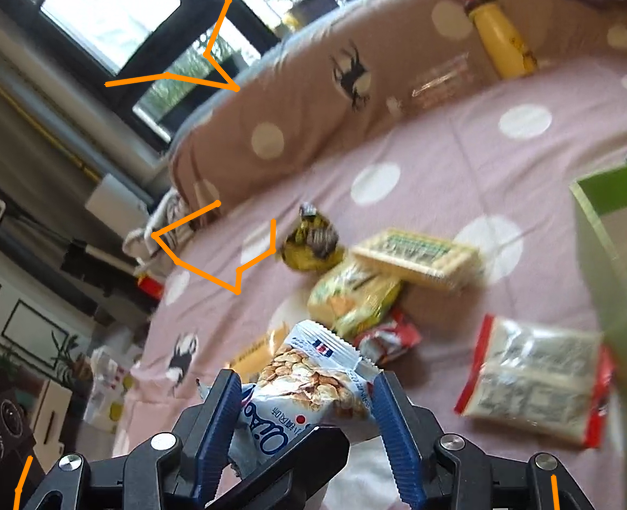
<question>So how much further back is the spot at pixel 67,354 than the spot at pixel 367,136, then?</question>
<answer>About 123.8 centimetres</answer>
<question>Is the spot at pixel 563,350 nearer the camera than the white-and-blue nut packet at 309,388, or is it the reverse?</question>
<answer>The white-and-blue nut packet at 309,388</answer>
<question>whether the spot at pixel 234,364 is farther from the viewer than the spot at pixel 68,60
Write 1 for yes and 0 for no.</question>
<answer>0</answer>
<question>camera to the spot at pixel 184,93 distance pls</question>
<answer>About 120.8 centimetres</answer>
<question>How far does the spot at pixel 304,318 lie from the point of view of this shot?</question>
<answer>About 33.2 centimetres</answer>
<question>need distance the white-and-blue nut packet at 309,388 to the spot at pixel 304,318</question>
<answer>About 21.7 centimetres</answer>
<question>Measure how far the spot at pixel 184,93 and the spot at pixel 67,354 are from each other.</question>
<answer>About 186.6 centimetres</answer>
